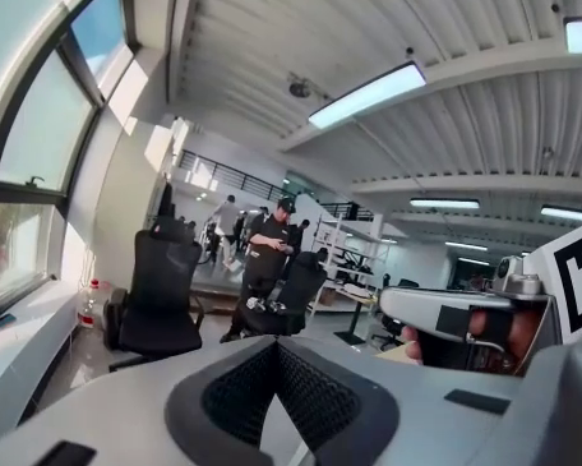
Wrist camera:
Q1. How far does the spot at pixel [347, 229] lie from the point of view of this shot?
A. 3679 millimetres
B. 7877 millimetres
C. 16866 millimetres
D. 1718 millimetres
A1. A.

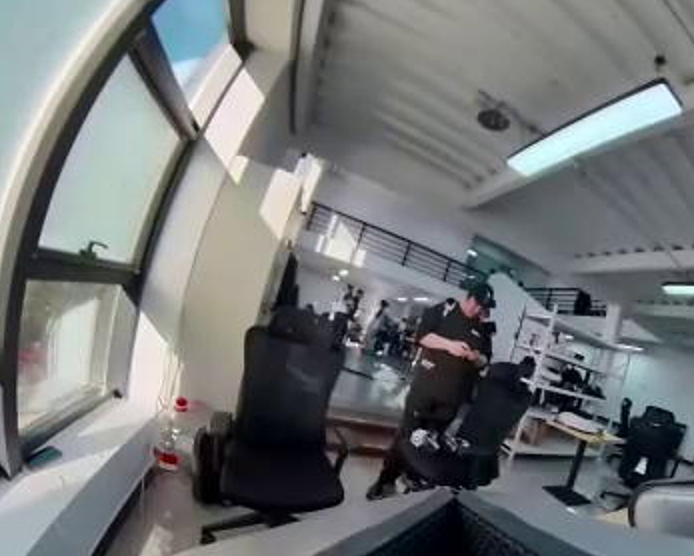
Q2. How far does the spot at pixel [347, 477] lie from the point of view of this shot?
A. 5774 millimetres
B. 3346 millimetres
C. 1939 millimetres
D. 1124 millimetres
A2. C.

